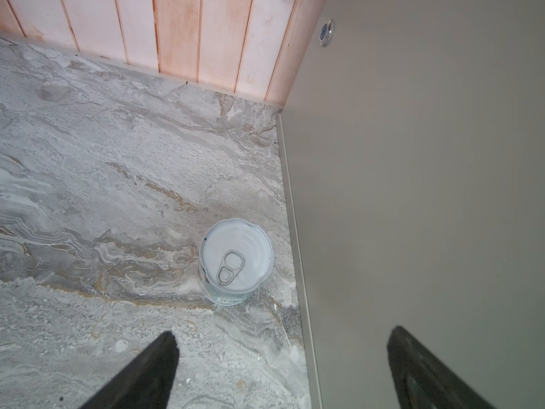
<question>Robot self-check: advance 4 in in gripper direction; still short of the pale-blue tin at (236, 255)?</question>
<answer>yes</answer>
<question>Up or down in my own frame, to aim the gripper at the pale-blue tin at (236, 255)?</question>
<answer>down</answer>
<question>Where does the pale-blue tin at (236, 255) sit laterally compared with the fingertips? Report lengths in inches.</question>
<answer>1.7 to the left</answer>
